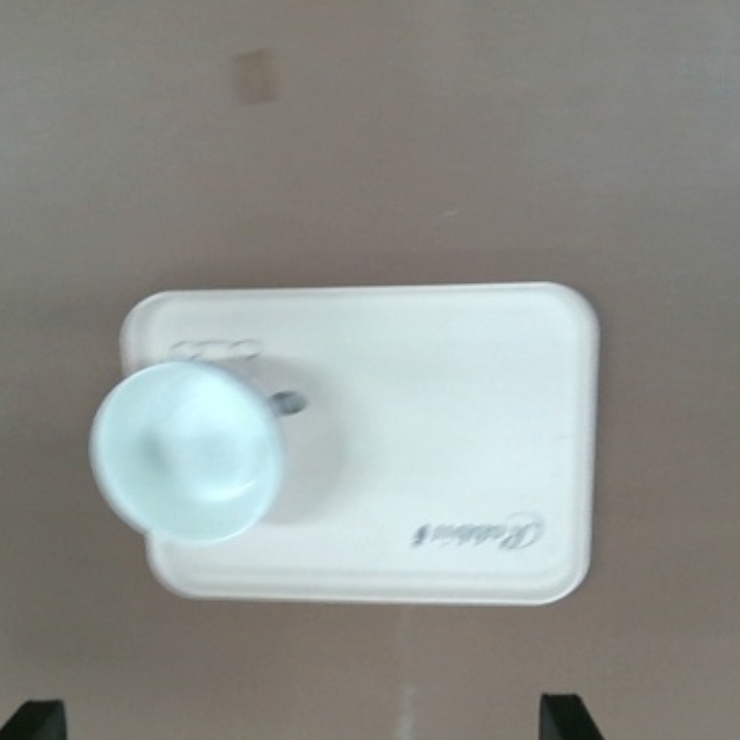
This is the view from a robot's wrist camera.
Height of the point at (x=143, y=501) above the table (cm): 4.5
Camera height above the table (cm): 50.9
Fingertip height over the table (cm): 37.0
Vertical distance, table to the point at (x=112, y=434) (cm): 4.7
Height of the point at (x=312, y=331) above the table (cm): 0.0
